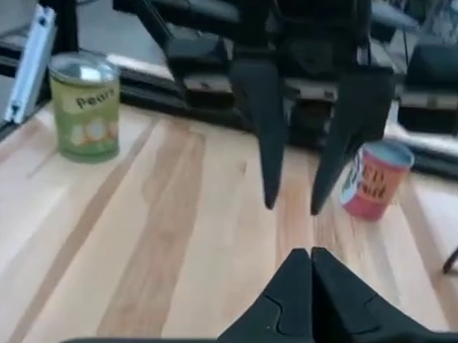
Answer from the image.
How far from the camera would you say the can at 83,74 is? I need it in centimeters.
37.9
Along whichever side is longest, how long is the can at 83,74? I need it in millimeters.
118
